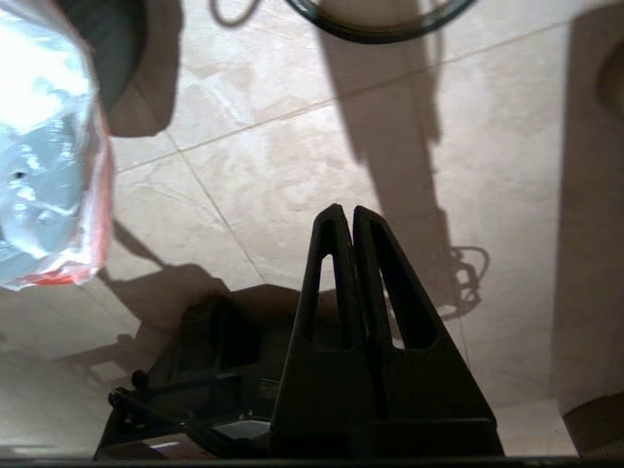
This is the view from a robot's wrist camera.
Does the surface at <569, 426> lie farther from the camera than the surface at <414, 246>? Answer in JSON. -> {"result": true}
At what distance from the camera does the surface at <310, 100> appear? (Unit: cm) Answer in JSON. -> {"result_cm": 50.5}
The surface at <409, 113> — depth? (Unit: cm) Answer in JSON. -> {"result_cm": 51.6}
Where along the depth axis is the surface at <166, 431>, counting from the camera? (Unit: cm) Answer in JSON. -> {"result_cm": 55.1}
Compute the depth of the surface at <138, 410> in camera coordinates. (Unit: cm) Answer in JSON. -> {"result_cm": 57.7}
If I'm looking through this camera, how far away is the surface at <190, 439>? (Unit: cm) Answer in JSON. -> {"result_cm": 51.6}
